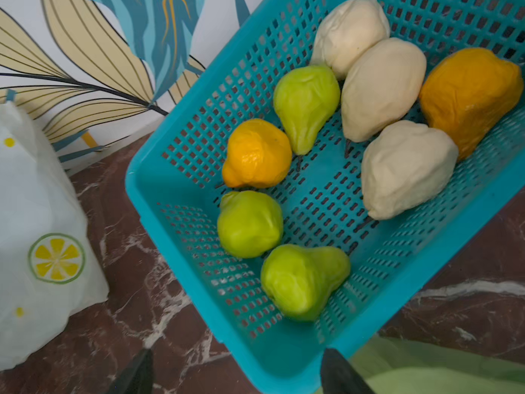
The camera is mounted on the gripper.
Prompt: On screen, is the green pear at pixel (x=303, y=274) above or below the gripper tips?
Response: above

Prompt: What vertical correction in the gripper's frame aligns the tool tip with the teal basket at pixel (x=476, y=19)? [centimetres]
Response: up: 13.3

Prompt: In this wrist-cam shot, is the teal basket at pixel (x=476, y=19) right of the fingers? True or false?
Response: true

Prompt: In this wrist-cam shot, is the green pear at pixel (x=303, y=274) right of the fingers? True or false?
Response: true

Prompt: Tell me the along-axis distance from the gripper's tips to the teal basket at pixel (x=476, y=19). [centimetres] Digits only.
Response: 21.5

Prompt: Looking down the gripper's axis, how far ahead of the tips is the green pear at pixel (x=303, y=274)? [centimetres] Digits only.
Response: 11.7

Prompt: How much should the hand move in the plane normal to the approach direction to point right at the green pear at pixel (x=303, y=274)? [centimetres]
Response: right: 5.8, down: 5.4

